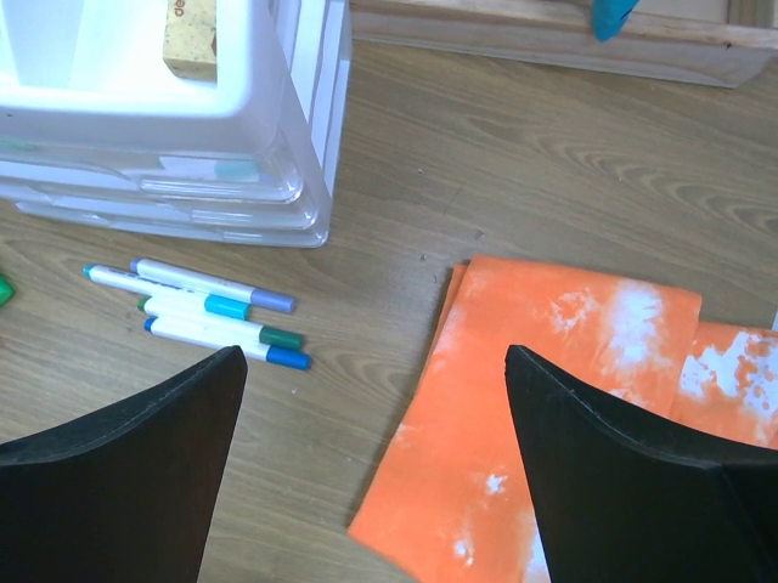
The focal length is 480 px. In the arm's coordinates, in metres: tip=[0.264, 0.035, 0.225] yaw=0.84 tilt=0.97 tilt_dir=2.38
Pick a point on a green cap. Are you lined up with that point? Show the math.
Green cap: pixel (274, 337)
Spot straight below the gripper: (375, 349)
Gap right in the image ≈ -0.074 m
Gap up in the image ≈ 0.010 m
Image right, in the arm's axes = (cos(yaw), sin(yaw)) = (cos(0.84), sin(0.84)) = (0.667, 0.745)
Image up, in the arm's axes = (-sin(yaw), cos(yaw)) = (-0.745, 0.667)
Move = gap right × image right + gap up × image up = -0.074 × (0.667, 0.745) + 0.010 × (-0.745, 0.667) = (-0.057, -0.048) m
Target = tip + move = (0.264, 0.035) + (-0.057, -0.048) = (0.207, -0.013) m
Length of the move = √((-0.057)² + (-0.048)²) = 0.075 m
Lined up (within 0.02 m)? 0.075 ≥ 0.02, so no
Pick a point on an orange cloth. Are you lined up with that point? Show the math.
Orange cloth: pixel (446, 513)
Spot straight below the gripper: (375, 349)
Gap right in the image ≈ 0.050 m
Gap up in the image ≈ -0.115 m
Image right, in the arm's axes = (cos(yaw), sin(yaw)) = (cos(0.84), sin(0.84)) = (0.667, 0.745)
Image up, in the arm's axes = (-sin(yaw), cos(yaw)) = (-0.745, 0.667)
Move = gap right × image right + gap up × image up = 0.050 × (0.667, 0.745) + (-0.115) × (-0.745, 0.667) = (0.119, -0.039) m
Target = tip + move = (0.264, 0.035) + (0.119, -0.039) = (0.383, -0.004) m
Length of the move = √(0.119² + (-0.039)²) = 0.125 m
Lined up (within 0.02 m)? 0.125 ≥ 0.02, so no
